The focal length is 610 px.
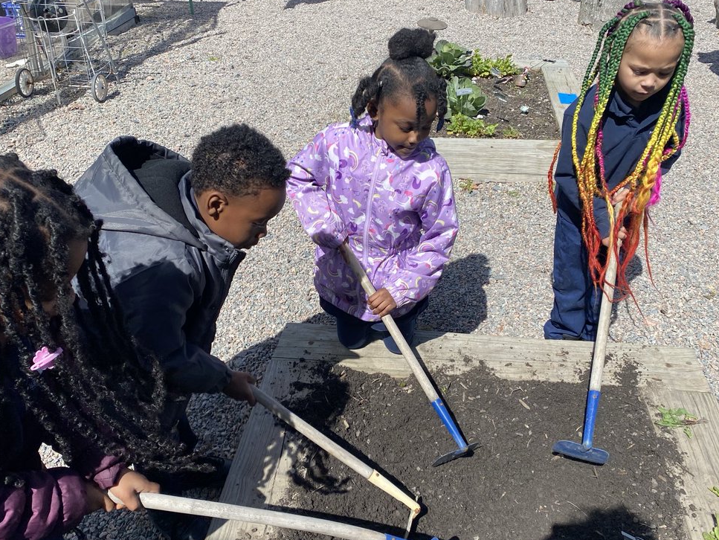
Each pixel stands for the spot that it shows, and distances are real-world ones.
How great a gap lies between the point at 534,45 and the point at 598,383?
634 cm

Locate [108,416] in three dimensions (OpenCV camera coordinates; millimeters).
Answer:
(-645, 378, 1580)

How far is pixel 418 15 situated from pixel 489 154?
204 inches

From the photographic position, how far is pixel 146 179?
6.12ft

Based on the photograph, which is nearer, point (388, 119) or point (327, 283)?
point (388, 119)

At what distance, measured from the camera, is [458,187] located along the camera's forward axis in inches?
192

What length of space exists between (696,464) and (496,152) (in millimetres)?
3016

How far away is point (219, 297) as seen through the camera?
6.61ft

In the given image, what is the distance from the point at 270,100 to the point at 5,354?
550 cm

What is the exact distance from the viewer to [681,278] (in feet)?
12.6

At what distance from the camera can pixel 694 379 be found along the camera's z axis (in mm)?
2583

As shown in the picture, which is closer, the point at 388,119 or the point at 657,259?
the point at 388,119

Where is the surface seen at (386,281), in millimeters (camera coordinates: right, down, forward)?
(115, 50, 2631)

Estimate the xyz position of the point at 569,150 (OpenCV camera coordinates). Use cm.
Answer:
(91, -52, 266)

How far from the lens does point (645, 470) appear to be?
2261 mm

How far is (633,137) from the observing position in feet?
8.27

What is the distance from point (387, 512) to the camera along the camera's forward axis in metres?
2.19

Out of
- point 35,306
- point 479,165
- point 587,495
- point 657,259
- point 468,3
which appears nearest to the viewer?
point 35,306

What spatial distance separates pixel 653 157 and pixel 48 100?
20.7 feet

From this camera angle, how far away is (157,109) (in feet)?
20.8

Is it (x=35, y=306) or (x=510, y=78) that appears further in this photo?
(x=510, y=78)

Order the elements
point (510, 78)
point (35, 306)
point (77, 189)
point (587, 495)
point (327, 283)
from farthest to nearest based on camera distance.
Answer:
point (510, 78) > point (327, 283) > point (587, 495) > point (77, 189) > point (35, 306)

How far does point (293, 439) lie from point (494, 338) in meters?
1.05
